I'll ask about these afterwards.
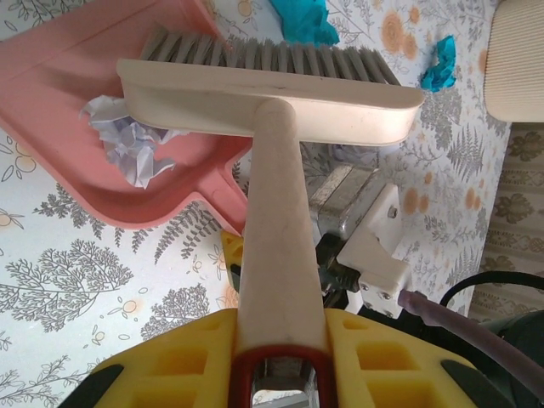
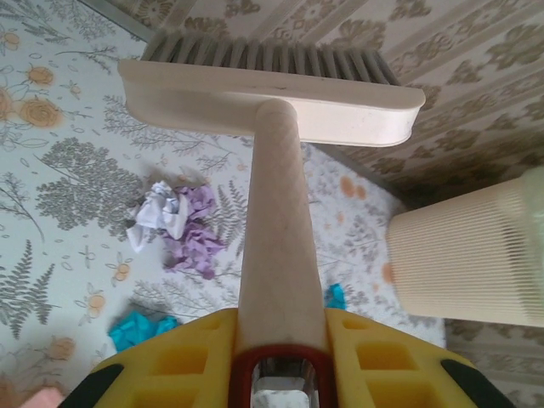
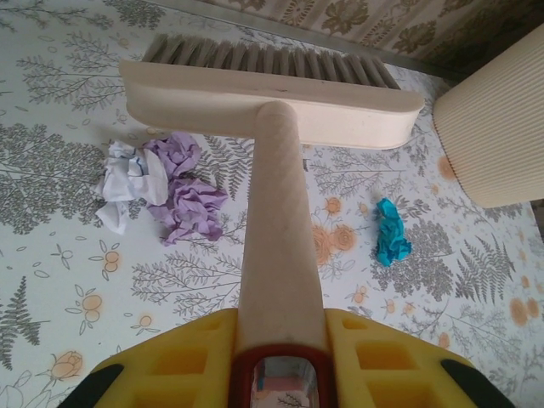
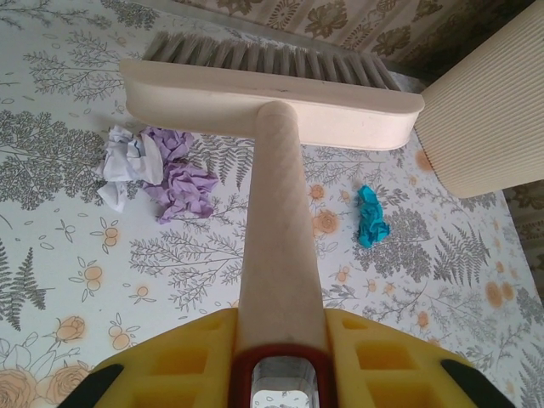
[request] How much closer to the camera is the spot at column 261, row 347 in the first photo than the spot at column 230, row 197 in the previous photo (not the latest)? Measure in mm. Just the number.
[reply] 261
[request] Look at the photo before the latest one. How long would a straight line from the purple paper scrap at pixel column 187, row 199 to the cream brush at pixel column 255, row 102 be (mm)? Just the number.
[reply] 156
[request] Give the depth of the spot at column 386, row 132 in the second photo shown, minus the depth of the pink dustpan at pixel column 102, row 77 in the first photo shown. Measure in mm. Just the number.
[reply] -39
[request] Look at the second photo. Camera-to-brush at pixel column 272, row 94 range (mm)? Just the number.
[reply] 148
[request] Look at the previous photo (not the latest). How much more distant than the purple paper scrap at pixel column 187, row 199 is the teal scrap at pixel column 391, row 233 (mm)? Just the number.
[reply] 90
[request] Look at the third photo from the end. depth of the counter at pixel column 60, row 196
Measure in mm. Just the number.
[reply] 302
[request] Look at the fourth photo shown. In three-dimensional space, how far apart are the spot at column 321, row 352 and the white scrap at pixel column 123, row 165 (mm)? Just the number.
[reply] 270
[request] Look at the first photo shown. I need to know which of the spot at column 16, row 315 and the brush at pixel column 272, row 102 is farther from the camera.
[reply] spot at column 16, row 315
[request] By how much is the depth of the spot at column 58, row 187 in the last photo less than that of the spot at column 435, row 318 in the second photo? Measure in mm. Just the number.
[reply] 414
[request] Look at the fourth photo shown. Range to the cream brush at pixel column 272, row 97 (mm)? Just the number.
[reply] 153
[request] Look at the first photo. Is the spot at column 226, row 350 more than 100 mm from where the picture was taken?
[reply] no
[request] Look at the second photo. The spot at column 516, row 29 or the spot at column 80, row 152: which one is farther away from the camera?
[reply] spot at column 516, row 29
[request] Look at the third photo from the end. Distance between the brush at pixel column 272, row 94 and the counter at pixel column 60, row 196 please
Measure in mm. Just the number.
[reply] 253
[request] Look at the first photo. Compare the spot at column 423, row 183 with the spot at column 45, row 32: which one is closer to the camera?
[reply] spot at column 45, row 32
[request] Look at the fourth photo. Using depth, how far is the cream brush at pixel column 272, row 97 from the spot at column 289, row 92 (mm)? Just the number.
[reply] 9
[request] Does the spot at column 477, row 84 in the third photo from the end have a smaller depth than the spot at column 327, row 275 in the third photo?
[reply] no
